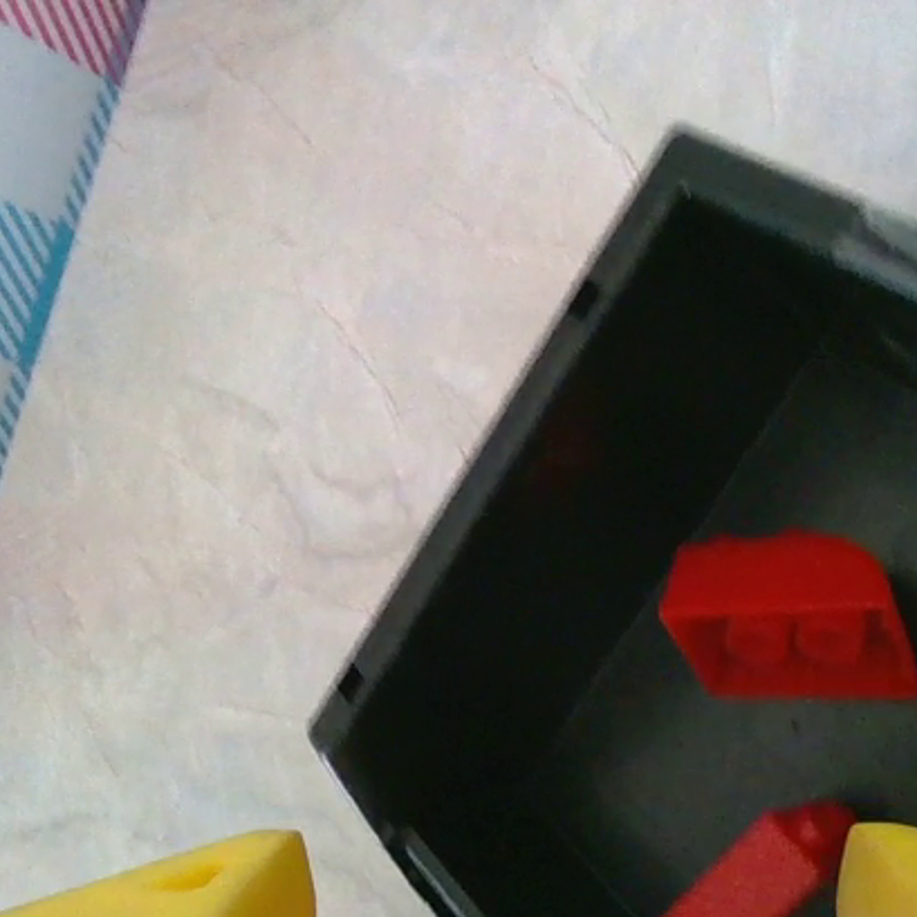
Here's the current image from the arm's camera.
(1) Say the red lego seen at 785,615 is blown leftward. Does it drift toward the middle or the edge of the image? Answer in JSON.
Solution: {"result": "the middle"}
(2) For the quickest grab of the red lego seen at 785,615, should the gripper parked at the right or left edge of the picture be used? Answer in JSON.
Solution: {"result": "right"}
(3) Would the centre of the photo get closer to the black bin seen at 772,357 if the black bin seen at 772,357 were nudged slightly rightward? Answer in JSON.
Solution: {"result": "no"}
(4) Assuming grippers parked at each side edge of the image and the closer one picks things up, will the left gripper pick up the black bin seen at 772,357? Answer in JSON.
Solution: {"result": "no"}
